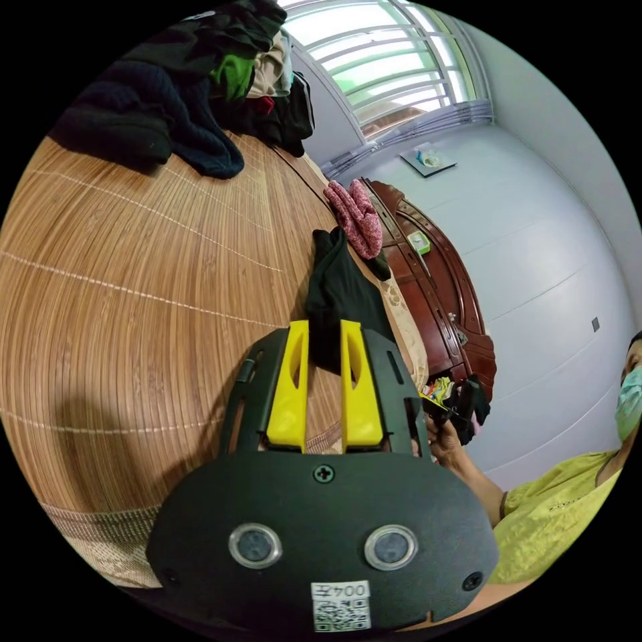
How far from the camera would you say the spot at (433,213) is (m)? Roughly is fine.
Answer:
1.78 metres.
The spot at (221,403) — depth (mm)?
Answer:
122 millimetres.
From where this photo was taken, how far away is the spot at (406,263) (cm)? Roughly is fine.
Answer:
160 centimetres.
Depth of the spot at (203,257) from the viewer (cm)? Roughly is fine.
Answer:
16 centimetres.
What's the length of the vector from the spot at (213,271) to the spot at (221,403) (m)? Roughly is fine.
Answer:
0.12 metres.
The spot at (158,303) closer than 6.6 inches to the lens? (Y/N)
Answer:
Y.
